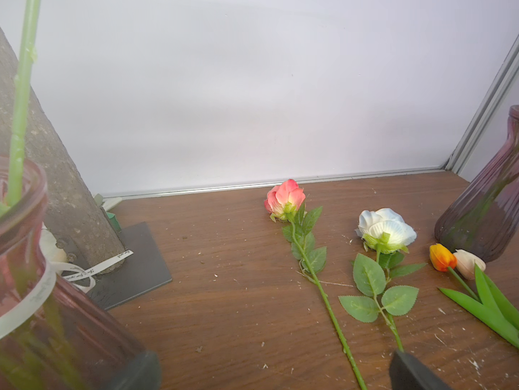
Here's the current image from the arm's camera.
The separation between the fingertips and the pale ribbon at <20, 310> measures 12 centimetres.
